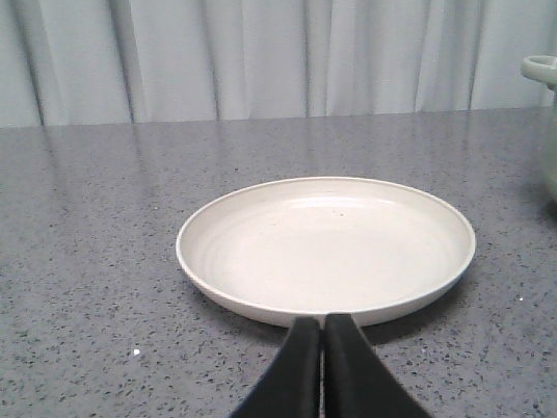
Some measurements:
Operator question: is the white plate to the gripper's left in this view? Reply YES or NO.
NO
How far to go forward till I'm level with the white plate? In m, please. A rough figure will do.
0.23 m
